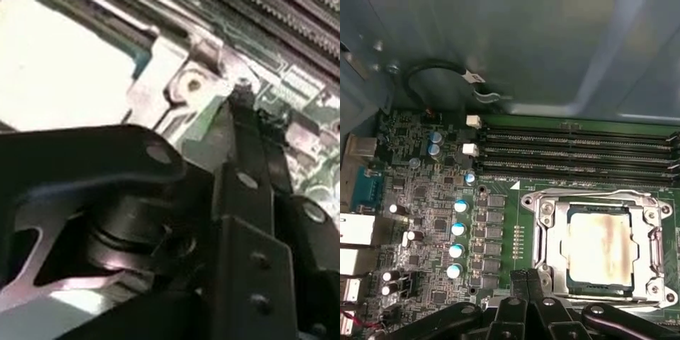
The camera sees the point at column 32, row 71 at a depth of 6.6 inches.
The image puts the point at column 84, row 101 at a depth of 6.8 inches.
Comparing the point at column 258, row 14 and the point at column 122, row 259, the more distant object is the point at column 258, row 14.
From the viewpoint of this photo, the point at column 296, row 247 is 4.4 inches away.
Relative to the camera, the point at column 128, row 38 sits at a depth of 6.3 inches.
The distance from the camera to the point at column 305, row 93 is 6.6 inches.
